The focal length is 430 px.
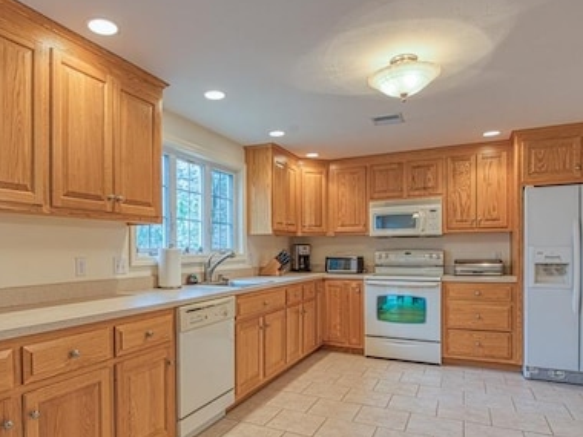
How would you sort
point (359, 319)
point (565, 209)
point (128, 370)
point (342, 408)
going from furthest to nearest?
point (359, 319), point (565, 209), point (342, 408), point (128, 370)

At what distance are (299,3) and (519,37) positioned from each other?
1.22m

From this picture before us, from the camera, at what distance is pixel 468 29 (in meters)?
2.38

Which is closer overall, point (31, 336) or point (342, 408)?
point (31, 336)

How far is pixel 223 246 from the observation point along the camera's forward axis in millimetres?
4320

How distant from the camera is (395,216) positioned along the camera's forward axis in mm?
5125

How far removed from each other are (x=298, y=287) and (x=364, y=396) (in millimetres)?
1224

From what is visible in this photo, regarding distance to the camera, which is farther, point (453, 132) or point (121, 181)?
point (453, 132)

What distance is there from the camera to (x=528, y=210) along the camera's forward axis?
4.21 m

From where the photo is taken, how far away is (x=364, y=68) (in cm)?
278

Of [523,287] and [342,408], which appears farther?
[523,287]

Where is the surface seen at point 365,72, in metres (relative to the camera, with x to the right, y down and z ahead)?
(0.44, -0.89, 2.85)

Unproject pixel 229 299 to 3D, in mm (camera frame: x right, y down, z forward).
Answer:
(-448, 578, 2976)

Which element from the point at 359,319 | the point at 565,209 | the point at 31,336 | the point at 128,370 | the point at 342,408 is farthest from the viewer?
the point at 359,319

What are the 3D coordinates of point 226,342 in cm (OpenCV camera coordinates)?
(-46, 87, 291)

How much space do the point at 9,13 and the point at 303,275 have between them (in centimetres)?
374

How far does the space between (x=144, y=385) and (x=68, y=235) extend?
3.23 ft

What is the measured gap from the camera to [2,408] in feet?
4.60

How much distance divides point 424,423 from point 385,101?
233 cm

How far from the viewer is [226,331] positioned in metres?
2.92

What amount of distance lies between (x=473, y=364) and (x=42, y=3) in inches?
182

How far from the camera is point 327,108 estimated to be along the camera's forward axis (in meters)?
3.53

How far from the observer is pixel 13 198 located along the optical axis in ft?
5.99
